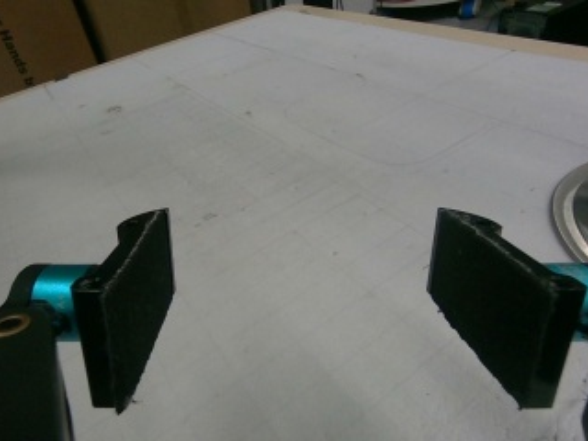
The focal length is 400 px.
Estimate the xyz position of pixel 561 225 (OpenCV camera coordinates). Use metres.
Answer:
(0.131, 0.002, 0.207)

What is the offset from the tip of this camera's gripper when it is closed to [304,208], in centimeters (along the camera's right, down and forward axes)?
(0.6, -1.4, 13.0)

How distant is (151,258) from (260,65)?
410 millimetres

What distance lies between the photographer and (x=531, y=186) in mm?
237

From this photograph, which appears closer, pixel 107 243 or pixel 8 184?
pixel 107 243

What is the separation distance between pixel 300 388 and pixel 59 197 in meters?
0.234

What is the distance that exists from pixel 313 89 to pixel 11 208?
0.275 m

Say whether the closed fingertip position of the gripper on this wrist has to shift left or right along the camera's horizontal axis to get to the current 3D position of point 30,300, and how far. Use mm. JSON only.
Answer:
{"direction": "left", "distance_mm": 48}

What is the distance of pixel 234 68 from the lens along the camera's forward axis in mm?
458

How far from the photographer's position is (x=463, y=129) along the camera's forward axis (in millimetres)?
294

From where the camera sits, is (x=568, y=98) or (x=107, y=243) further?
(x=568, y=98)

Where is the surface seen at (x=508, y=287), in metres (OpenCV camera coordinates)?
(0.040, 0.013, 0.079)

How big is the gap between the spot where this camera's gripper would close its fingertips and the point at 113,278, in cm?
5.4

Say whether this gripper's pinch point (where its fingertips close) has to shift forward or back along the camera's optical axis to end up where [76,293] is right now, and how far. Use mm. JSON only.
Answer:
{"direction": "back", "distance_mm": 48}

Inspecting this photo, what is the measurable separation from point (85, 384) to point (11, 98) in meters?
0.479

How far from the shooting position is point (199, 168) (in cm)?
29.4

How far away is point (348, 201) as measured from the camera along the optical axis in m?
0.244

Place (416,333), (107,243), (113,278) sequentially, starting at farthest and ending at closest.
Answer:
(107,243) → (416,333) → (113,278)

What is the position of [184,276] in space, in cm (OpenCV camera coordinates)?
(-5.8, 3.0, 20.8)

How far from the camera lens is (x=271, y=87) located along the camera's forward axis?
401 mm

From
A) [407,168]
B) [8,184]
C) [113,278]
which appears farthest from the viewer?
[8,184]

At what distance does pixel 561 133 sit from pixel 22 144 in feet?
1.473

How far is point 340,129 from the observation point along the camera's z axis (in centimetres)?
31.4

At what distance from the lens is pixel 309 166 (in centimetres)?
27.8

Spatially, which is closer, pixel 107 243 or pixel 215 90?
pixel 107 243

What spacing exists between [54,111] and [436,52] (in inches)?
16.43

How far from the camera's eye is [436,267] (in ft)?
0.359
